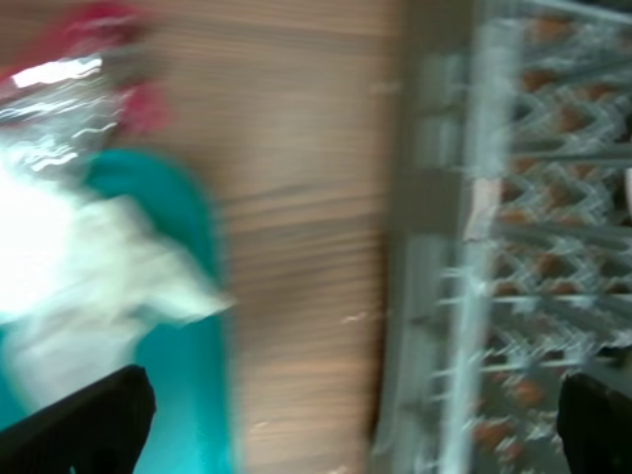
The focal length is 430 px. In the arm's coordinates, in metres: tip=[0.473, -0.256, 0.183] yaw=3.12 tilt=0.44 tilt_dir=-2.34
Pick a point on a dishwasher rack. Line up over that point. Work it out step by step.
Dishwasher rack: pixel (532, 287)
Going straight down, the gripper lands at: (267, 251)
Error right in the picture ≈ 0.192 m
Error up in the picture ≈ -0.033 m
Picture right, in the arm's axes = (cos(yaw), sin(yaw)) = (cos(3.12), sin(3.12)) = (-1.000, 0.022)
Picture up, in the arm's axes = (-sin(yaw), cos(yaw)) = (-0.022, -1.000)
Move = error right * picture right + error up * picture up = 0.192 * (-1.000, 0.022) + (-0.033) * (-0.022, -1.000) = (-0.191, 0.037) m
Target = tip + move = (0.473, -0.256) + (-0.191, 0.037) = (0.282, -0.219) m
Distance to move = sqrt((-0.191)^2 + 0.037^2) = 0.195 m
Lined up already (within 0.02 m)? 0.195 >= 0.02, so no
